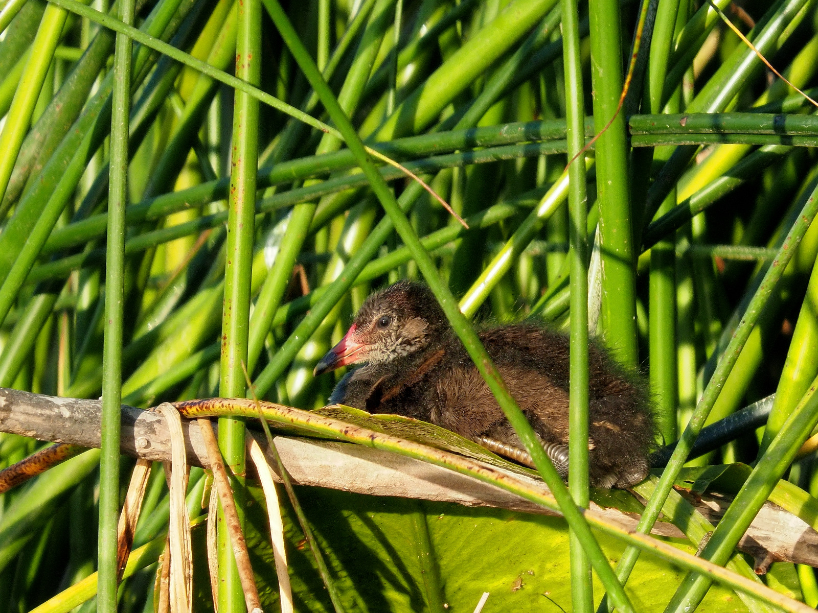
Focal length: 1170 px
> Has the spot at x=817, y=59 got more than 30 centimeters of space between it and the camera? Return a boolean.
true
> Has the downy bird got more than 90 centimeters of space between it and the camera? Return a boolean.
false
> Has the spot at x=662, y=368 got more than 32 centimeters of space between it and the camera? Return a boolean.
true
